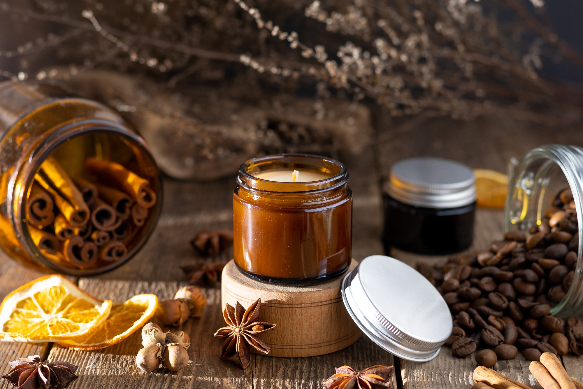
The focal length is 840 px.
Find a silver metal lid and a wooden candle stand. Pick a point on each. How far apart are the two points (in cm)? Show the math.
Silver metal lid: at (397, 308), depth ≈ 37.5 cm
Wooden candle stand: at (295, 313), depth ≈ 37.8 cm
Offset across the image ≈ 4.5 cm
Depth offset = 37.8 - 37.5 = 0.3 cm
Total distance = √(offset across the image² + depth offset²) = √(4.5² + 0.3²) = 4.5 cm
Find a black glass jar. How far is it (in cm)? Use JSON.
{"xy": [429, 206], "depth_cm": 47.5}
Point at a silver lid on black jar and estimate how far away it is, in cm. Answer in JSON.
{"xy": [432, 183], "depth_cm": 47.6}
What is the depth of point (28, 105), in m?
0.44
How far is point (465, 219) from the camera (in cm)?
48.1
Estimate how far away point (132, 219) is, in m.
0.46
